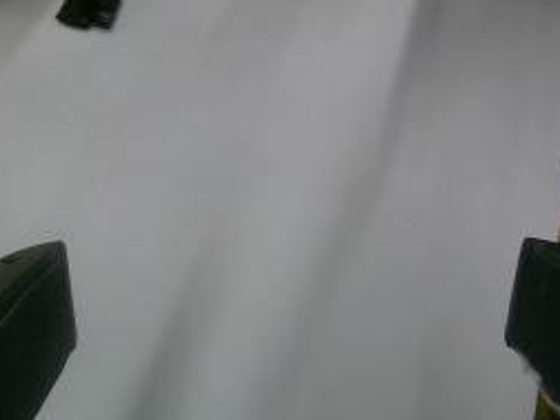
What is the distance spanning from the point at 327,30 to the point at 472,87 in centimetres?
8.0

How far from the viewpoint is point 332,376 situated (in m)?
0.175

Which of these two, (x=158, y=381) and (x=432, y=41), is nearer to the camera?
(x=158, y=381)

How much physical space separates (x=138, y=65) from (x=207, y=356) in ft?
0.439

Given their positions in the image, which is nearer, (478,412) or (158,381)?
(158,381)

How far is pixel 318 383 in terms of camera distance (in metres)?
0.173

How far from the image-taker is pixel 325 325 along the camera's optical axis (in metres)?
0.183

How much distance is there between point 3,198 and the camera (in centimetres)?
17.6

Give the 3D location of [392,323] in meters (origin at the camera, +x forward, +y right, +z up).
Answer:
(0.190, 0.043, -0.044)

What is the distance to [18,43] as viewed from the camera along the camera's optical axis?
0.686 feet

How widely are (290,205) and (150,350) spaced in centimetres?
8.1

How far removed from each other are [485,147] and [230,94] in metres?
0.125

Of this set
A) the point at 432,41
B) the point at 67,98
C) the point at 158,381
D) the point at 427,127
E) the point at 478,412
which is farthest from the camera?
the point at 432,41

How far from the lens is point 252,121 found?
21.8 cm

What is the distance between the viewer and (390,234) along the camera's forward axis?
0.208 meters

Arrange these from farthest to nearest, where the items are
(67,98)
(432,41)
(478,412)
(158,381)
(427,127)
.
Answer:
(432,41)
(427,127)
(67,98)
(478,412)
(158,381)

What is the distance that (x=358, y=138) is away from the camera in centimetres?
22.7

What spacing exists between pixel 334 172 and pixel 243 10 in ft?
0.329

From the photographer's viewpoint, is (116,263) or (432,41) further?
(432,41)

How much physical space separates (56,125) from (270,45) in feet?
0.357

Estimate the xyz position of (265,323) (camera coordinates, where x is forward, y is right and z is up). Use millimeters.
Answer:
(178, -6, -42)

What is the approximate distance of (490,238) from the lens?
21.7 cm

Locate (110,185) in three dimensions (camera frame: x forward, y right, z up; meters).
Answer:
(0.189, -0.068, 0.010)
